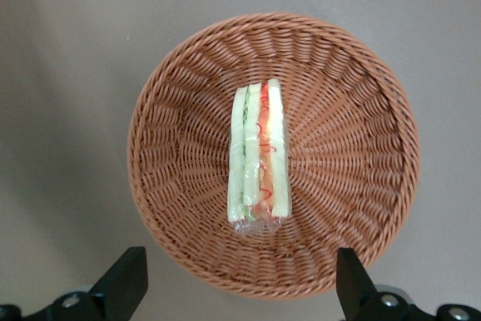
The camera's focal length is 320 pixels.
width of the sandwich at x=259, y=157 = 5.1 cm.
Distance (the sandwich at x=259, y=157, the basket at x=359, y=153) = 13.5 cm.
